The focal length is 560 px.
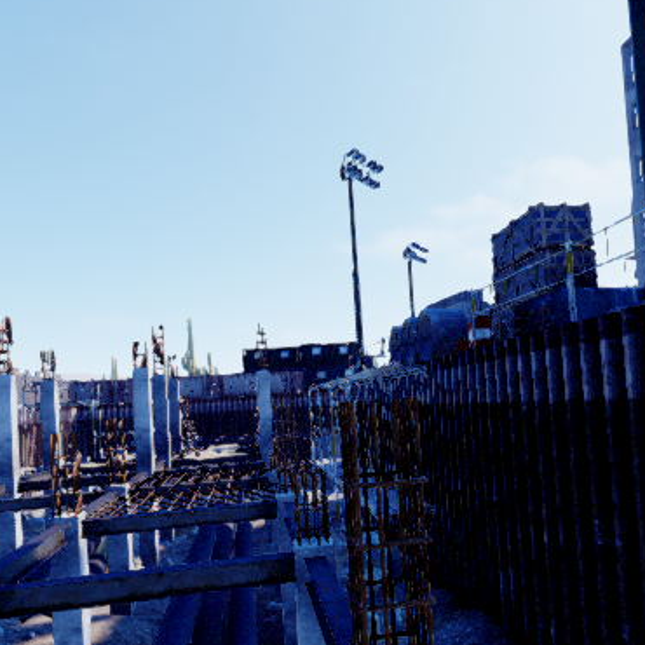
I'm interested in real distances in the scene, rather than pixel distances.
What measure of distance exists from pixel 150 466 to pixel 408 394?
11.3 m

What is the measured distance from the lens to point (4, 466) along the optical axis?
2160 cm

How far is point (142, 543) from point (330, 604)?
18018 mm

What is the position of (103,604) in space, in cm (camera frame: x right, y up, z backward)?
(-312, -408, -786)

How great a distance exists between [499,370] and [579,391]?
8.67 ft

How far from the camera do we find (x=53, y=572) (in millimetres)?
12197

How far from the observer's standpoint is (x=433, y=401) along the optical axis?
15.3 m

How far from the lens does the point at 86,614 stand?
12.4 metres

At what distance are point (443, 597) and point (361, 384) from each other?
10899mm

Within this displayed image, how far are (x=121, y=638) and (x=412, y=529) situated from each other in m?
14.7

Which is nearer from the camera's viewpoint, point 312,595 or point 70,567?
point 312,595

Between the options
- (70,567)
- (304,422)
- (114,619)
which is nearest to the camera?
(70,567)

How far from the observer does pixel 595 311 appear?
1082 cm

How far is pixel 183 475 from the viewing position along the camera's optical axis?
70.3ft

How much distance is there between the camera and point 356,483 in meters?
3.57

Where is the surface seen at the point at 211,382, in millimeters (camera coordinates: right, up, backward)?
(-10506, -6193, -54483)

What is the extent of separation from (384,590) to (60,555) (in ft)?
37.0

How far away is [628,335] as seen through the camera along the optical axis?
722 centimetres

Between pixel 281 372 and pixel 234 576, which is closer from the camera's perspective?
pixel 234 576

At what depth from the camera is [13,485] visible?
21529 mm

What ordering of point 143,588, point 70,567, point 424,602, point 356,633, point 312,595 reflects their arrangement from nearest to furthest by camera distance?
point 424,602
point 356,633
point 312,595
point 143,588
point 70,567

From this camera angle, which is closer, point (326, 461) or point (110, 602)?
point (110, 602)

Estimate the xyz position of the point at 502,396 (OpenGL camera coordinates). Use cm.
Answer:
(369, -156, -1098)
